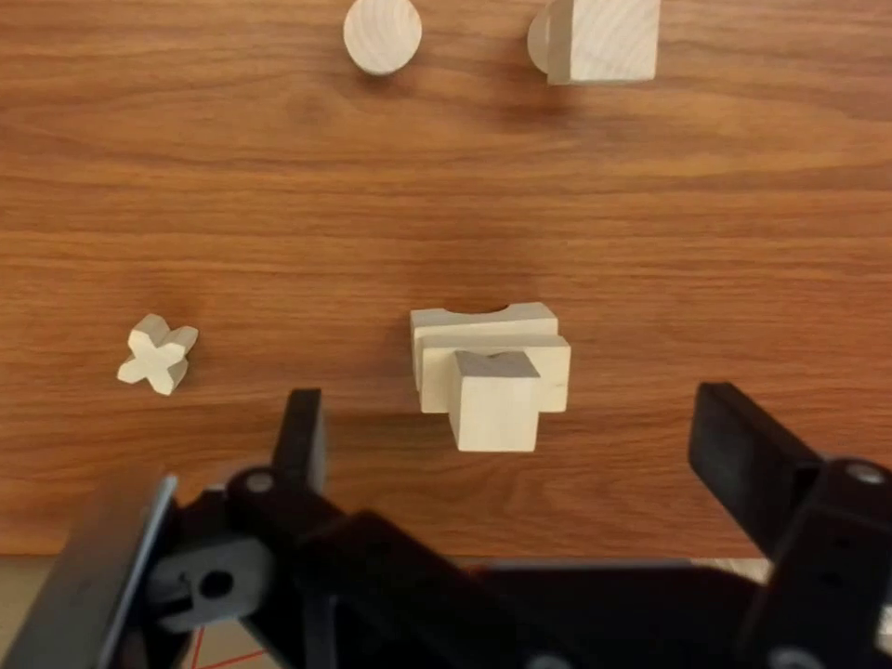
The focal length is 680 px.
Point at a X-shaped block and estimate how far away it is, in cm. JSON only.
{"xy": [155, 357], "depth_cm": 29.8}
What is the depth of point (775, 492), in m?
0.126
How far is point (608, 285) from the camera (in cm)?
31.9
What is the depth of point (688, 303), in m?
0.322
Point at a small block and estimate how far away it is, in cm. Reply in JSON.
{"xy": [497, 413], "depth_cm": 25.9}
